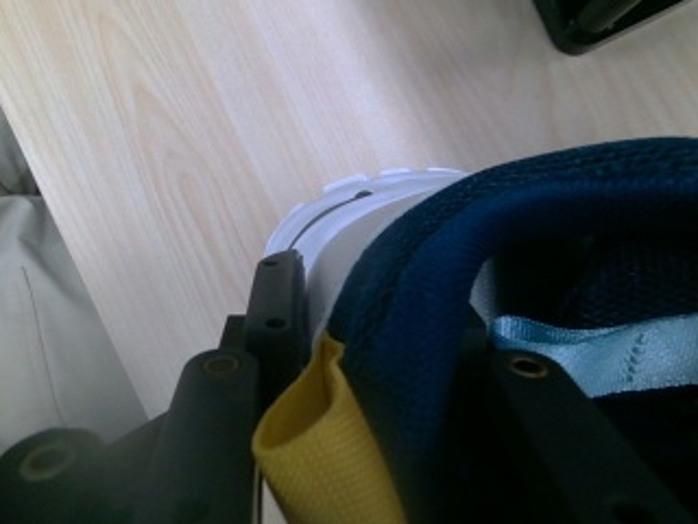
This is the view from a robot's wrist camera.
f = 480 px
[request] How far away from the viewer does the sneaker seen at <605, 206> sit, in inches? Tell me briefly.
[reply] Along the camera's viewing axis, the sneaker seen at <605, 206> is 3.4 in out.
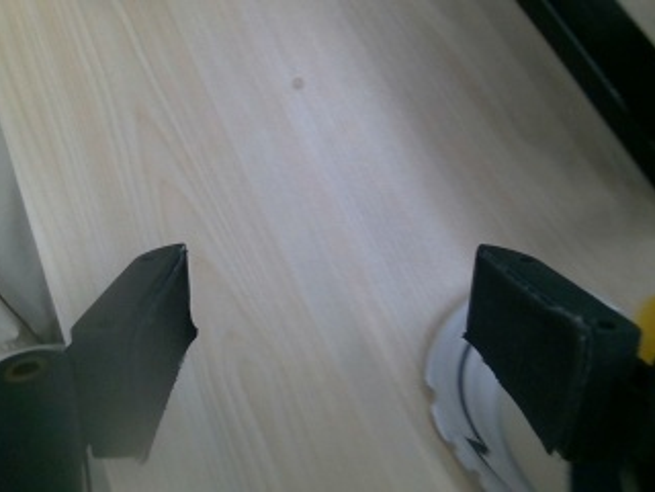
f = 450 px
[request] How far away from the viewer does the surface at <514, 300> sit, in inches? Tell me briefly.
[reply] Along the camera's viewing axis, the surface at <514, 300> is 3.4 in out.
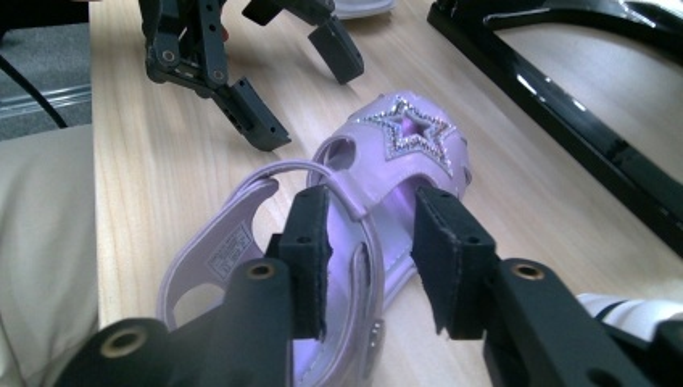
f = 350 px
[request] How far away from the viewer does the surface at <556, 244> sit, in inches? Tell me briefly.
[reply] Along the camera's viewing axis, the surface at <556, 244> is 7.1 in out.
